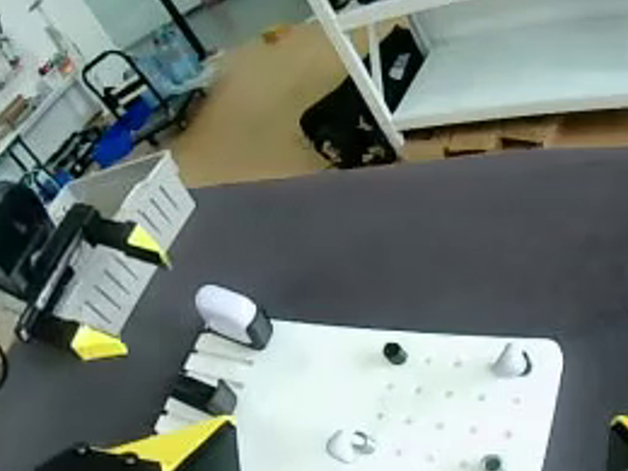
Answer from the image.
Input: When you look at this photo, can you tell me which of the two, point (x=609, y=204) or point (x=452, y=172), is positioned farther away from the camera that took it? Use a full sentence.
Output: Comparing how far point (x=609, y=204) and point (x=452, y=172) are from the camera, the farther is point (x=452, y=172).
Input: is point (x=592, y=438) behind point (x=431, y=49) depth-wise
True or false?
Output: False
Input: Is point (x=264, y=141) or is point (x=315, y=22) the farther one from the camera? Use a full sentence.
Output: Depth comparison of point (x=264, y=141) and point (x=315, y=22): the farther is point (x=315, y=22).
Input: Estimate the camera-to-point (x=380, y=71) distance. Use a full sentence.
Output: The distance between the lens and point (x=380, y=71) is 1.75m.
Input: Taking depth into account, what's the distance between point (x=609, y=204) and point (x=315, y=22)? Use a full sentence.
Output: The distance separating point (x=609, y=204) and point (x=315, y=22) is roughly 3.55m.
